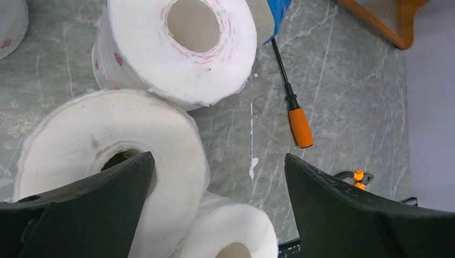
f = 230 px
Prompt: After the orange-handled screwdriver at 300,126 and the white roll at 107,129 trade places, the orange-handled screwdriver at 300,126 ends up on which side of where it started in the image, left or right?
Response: left

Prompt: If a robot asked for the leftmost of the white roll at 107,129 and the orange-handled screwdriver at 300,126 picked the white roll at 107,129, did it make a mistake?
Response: no

